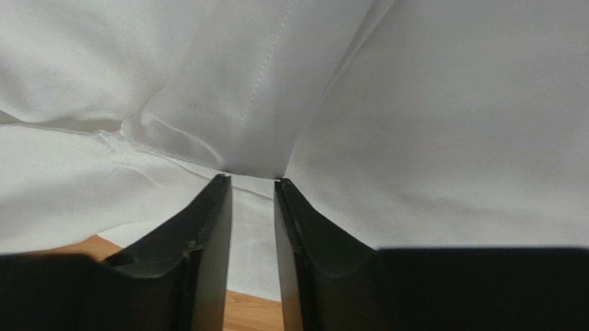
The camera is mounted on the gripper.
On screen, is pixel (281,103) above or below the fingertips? above
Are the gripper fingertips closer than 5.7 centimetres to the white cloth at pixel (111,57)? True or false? false
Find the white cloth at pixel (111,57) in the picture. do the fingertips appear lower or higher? lower
